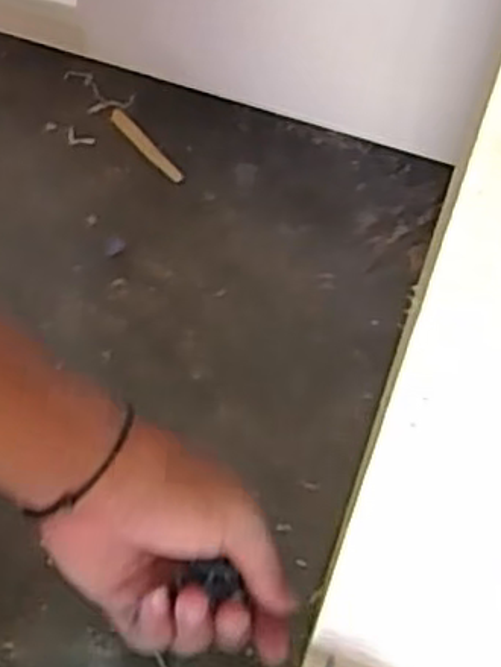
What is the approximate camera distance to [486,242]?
225mm

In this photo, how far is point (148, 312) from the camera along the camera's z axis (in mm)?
559

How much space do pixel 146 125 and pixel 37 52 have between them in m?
0.104

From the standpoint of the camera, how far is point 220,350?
54.9 cm

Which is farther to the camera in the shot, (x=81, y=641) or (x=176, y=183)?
(x=176, y=183)

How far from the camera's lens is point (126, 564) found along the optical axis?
41.9cm

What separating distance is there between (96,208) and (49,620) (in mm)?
245

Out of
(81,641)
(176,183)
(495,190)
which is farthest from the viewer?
(176,183)

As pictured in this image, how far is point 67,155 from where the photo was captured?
0.609m

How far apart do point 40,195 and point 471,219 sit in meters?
0.429

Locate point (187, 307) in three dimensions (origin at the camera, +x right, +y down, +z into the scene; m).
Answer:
(-0.038, -0.017, 0.560)

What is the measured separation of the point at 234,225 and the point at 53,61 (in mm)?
190

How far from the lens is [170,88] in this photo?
0.620 metres

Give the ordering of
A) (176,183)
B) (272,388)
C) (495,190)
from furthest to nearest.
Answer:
1. (176,183)
2. (272,388)
3. (495,190)

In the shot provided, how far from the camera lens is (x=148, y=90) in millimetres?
624

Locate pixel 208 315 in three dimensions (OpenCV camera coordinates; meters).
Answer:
(-0.026, -0.012, 0.559)

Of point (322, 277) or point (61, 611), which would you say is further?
point (322, 277)

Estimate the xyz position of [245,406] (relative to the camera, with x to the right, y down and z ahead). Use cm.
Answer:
(-0.4, 3.9, 53.4)

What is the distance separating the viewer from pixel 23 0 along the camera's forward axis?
566 millimetres

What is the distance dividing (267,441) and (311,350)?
5.9 cm

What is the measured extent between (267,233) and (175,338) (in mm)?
96

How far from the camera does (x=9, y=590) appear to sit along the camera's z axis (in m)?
0.485

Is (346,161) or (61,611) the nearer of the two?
(61,611)
